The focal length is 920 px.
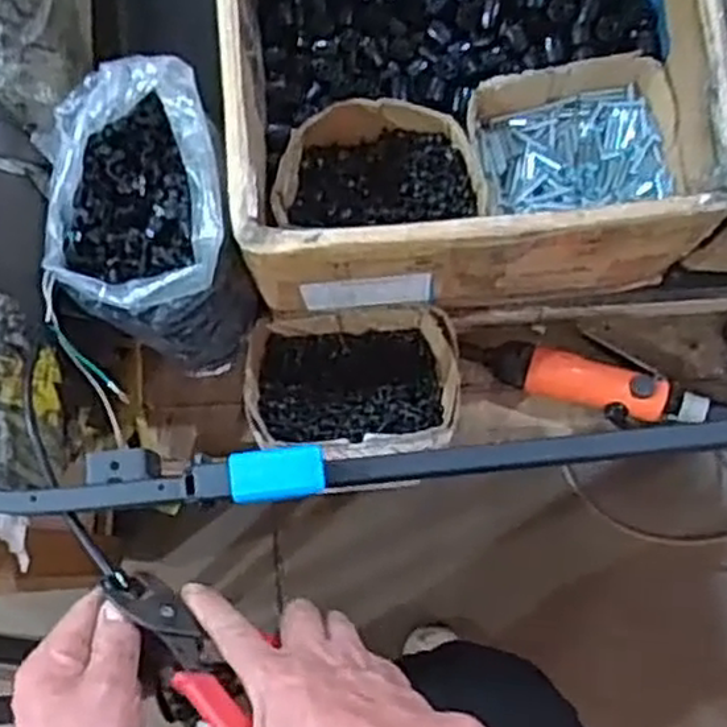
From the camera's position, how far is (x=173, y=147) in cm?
68.6

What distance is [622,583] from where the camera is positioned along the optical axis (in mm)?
1454

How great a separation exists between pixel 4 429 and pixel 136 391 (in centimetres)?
21.1

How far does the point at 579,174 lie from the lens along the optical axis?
30.56 inches

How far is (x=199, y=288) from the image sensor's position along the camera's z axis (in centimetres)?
65.1

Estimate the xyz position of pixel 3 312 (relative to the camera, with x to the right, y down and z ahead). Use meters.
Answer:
(-0.250, -0.036, 0.625)

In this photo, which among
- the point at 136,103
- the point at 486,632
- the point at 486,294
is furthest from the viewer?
the point at 486,632

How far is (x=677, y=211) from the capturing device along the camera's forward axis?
0.637 meters

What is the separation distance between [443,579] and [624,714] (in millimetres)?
342

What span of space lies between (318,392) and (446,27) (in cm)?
33.9

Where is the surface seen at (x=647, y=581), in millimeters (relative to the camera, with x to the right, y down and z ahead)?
(440, 341, 1446)

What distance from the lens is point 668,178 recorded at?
2.490ft

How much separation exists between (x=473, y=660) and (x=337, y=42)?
2.229ft

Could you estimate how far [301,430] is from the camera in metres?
0.753

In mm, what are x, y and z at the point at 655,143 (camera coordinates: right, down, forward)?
(235, -177, 775)

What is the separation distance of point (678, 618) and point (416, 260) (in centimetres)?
99.6

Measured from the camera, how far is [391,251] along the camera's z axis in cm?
65.1

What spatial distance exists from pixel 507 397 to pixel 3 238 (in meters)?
0.434

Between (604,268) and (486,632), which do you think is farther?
(486,632)

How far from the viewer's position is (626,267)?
28.88 inches

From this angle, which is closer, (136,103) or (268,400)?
(136,103)

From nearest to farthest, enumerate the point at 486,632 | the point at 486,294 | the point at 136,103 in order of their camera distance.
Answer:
the point at 136,103 < the point at 486,294 < the point at 486,632
